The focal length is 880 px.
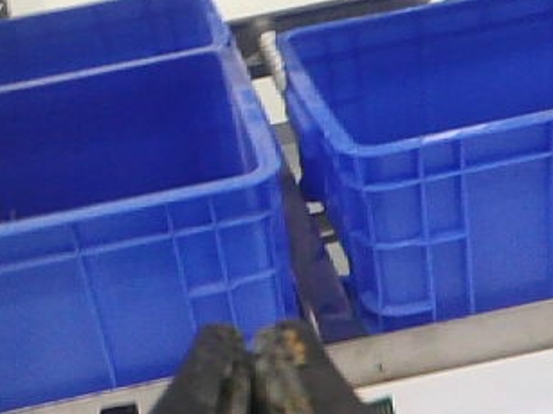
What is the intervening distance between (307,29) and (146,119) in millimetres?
182

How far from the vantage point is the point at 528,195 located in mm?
624

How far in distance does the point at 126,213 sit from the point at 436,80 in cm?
43.7

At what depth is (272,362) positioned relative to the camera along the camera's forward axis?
4.38 inches

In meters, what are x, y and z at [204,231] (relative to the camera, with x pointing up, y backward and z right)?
(-0.016, -0.593, -0.049)

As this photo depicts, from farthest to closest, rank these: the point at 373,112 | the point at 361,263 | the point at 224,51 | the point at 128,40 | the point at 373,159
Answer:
the point at 128,40
the point at 373,112
the point at 224,51
the point at 361,263
the point at 373,159

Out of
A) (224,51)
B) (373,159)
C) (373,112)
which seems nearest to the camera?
(373,159)

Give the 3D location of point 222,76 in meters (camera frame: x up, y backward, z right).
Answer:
(0.126, -0.849, -0.052)

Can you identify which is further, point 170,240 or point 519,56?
point 519,56

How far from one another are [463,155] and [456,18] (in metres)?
0.323

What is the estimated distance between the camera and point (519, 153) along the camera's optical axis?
0.607m

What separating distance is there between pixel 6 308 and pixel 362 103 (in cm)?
44.2

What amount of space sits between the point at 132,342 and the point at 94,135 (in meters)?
0.303

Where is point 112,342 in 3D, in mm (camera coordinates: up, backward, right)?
(-96, -624, -116)

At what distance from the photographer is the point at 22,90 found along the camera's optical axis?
0.840 meters

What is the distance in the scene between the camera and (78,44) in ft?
3.780

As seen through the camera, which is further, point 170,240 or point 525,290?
point 525,290

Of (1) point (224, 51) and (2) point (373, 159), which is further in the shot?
(1) point (224, 51)

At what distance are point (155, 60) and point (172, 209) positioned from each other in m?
0.306

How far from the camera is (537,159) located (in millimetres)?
610

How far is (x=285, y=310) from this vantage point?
658 millimetres

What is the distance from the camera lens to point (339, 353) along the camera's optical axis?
2.118 feet

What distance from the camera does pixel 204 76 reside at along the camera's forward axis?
857 millimetres
